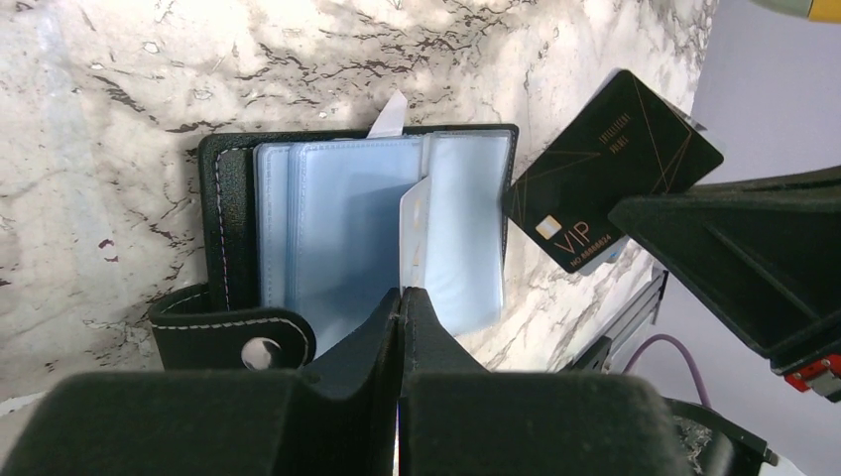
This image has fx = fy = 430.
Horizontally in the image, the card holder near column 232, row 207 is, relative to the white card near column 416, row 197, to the left.
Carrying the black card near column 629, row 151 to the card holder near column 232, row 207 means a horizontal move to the left in the frame.
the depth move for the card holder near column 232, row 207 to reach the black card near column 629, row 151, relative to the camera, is farther
